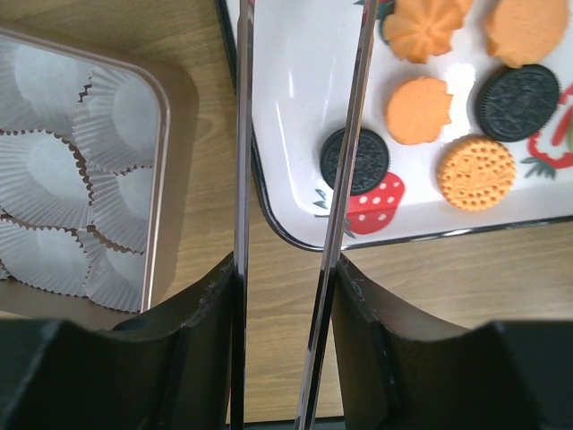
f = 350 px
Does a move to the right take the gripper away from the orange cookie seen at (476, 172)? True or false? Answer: false
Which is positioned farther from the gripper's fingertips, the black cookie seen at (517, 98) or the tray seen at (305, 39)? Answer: the black cookie
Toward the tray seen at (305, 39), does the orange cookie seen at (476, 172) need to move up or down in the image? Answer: up
